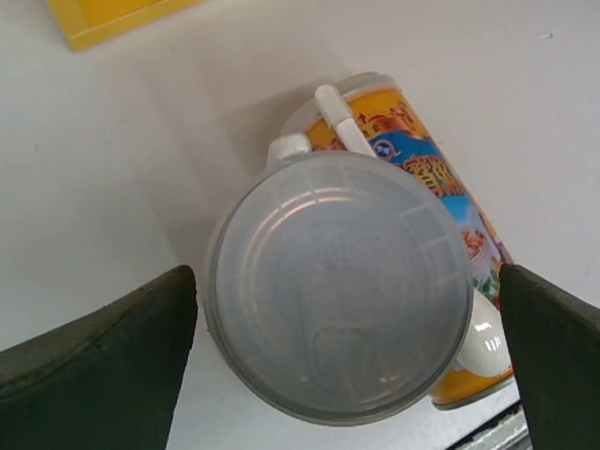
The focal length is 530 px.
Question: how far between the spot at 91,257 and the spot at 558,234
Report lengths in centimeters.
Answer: 25.0 cm.

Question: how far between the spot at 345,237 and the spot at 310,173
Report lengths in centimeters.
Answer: 1.8 cm.

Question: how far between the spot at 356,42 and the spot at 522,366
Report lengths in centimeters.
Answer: 23.6 cm.

